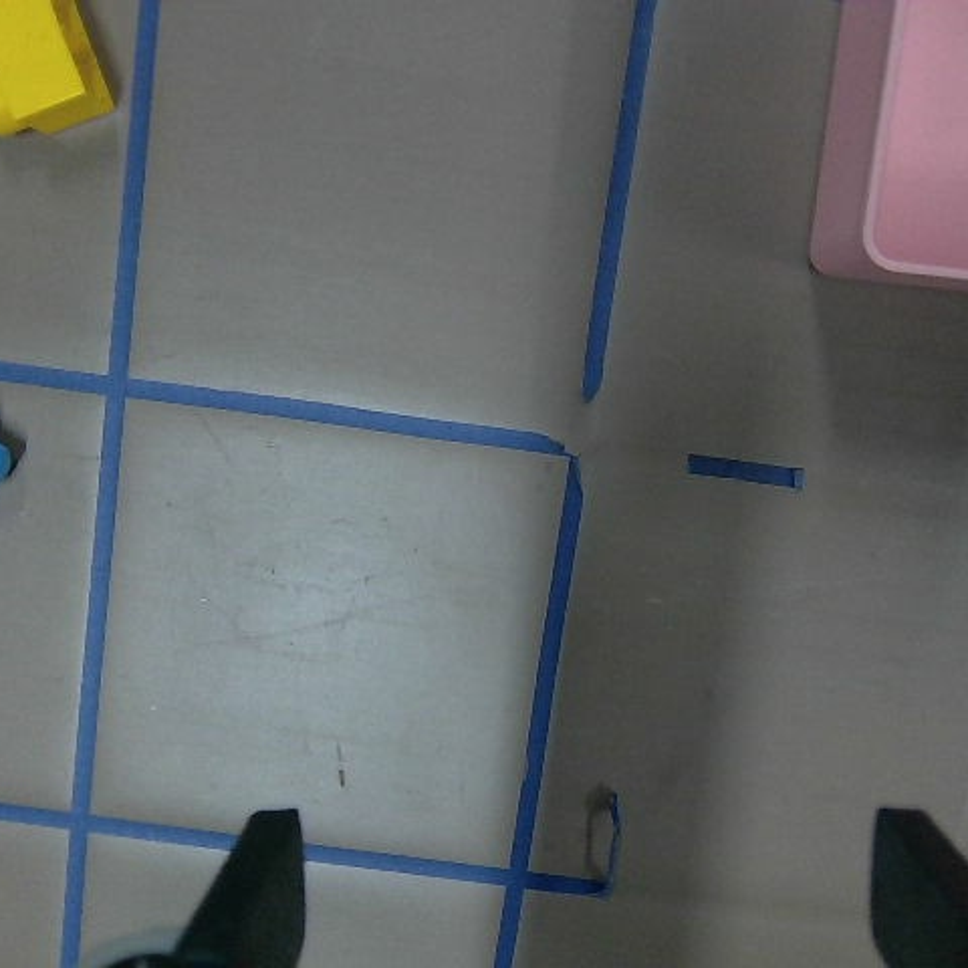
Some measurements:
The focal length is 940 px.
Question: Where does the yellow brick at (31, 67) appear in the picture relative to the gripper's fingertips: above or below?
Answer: above

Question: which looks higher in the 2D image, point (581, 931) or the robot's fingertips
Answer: the robot's fingertips

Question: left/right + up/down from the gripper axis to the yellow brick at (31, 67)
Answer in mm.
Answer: left by 242 mm / up by 220 mm

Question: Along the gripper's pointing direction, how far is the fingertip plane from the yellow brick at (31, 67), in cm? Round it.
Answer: 30 cm

